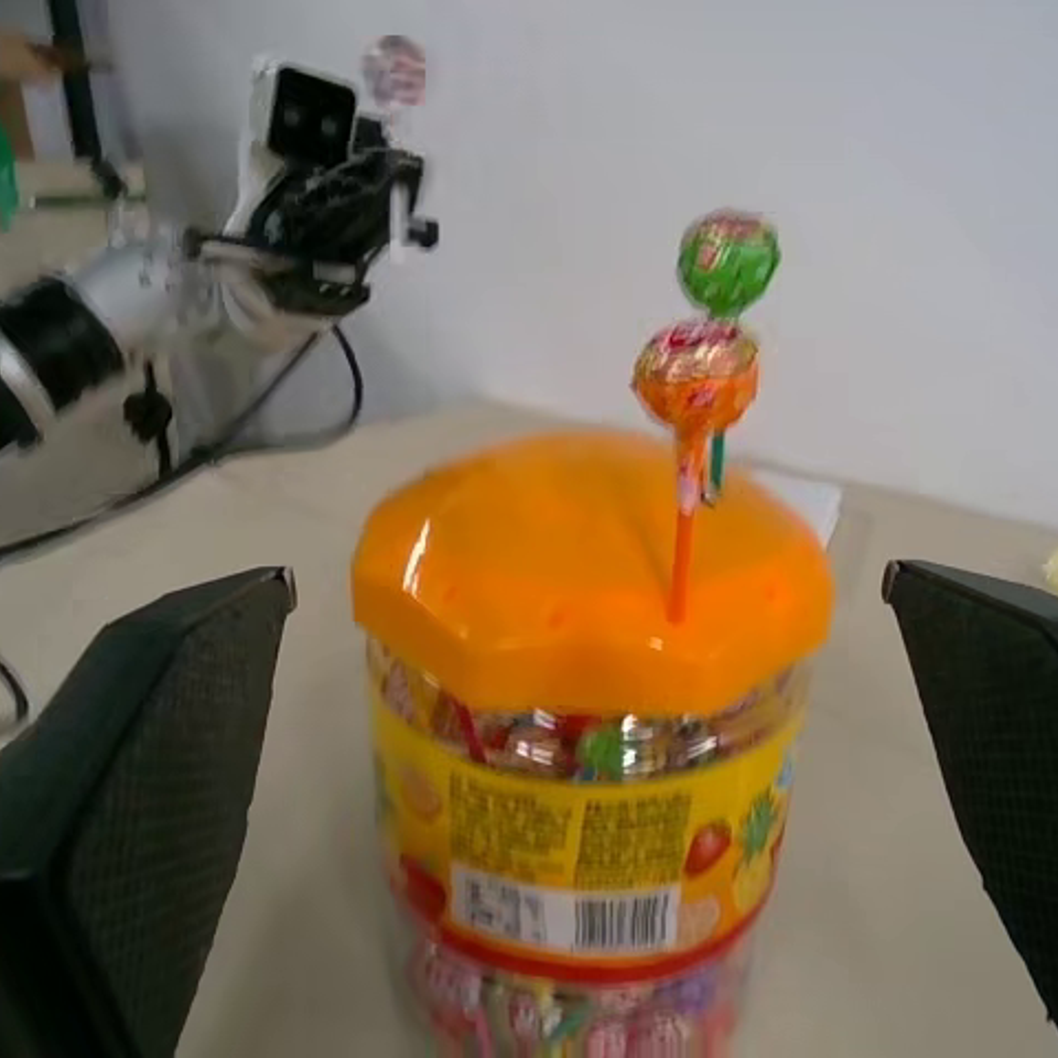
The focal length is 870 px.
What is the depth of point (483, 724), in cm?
18.6
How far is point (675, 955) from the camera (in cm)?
21.2
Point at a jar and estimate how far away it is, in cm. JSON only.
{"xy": [583, 754], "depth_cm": 18.2}
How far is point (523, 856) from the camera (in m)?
0.19
